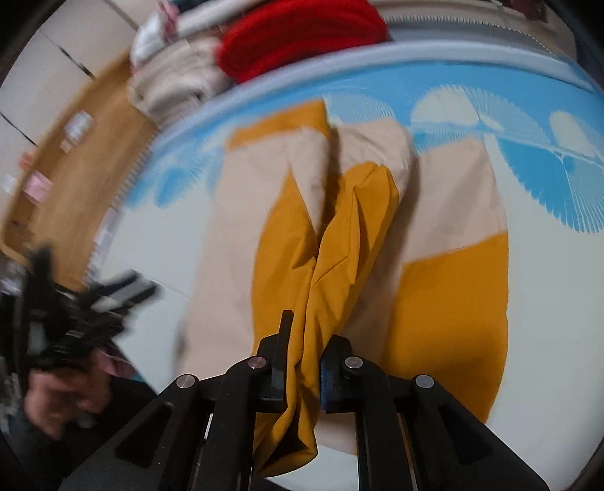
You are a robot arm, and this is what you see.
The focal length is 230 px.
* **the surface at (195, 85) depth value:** 63.1cm
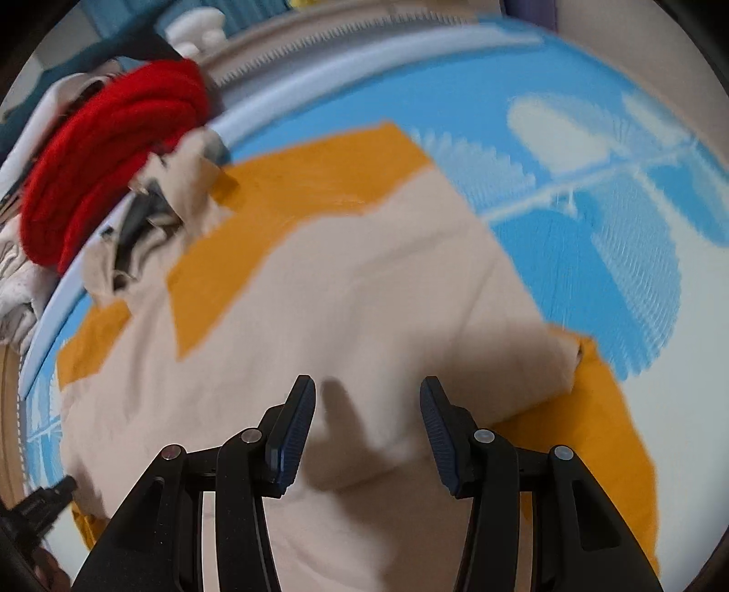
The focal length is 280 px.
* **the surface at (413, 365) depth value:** 13.8cm
